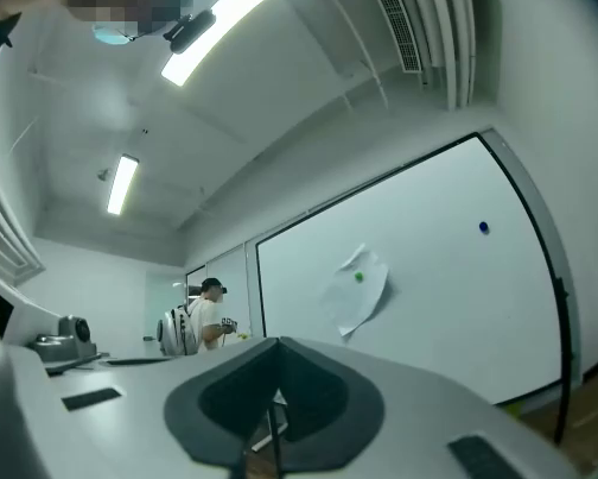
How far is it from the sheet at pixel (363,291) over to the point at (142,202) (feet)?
11.7 ft.
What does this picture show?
A wide, distorted view of a white-walled room with a large whiteboard, a person in a cap and white top, and grey equipment in the foreground.
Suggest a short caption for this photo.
Fisheye view of a room with a whiteboard
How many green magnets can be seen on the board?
One
